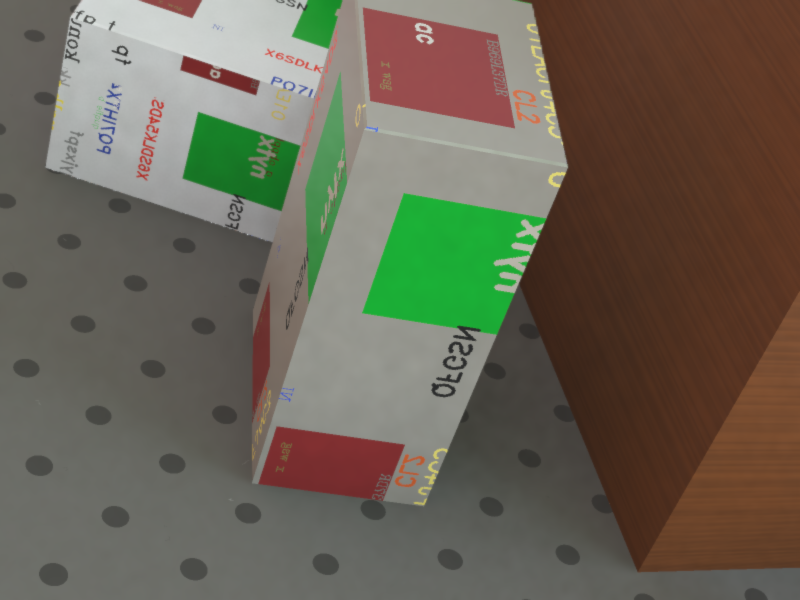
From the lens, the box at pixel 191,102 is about 67.8 centimetres away.
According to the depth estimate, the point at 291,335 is 57.7 centimetres from the camera.
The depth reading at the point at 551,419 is 68.2 centimetres.
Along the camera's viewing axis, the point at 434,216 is 53.1 centimetres out.
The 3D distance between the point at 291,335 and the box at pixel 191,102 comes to 14.5 centimetres.
